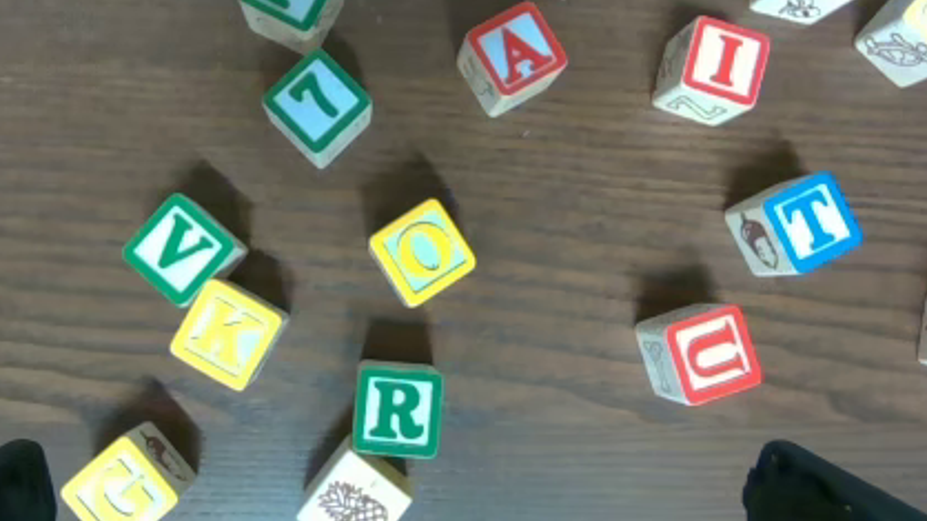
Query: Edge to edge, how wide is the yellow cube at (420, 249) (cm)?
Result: 3.0 cm
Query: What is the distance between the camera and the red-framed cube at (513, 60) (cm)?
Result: 26.8 cm
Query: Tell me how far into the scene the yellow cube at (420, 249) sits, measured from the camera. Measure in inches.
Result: 10.2 in
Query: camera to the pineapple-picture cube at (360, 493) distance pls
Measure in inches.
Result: 9.8 in
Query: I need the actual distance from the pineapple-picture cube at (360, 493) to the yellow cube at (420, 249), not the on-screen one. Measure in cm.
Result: 8.8 cm
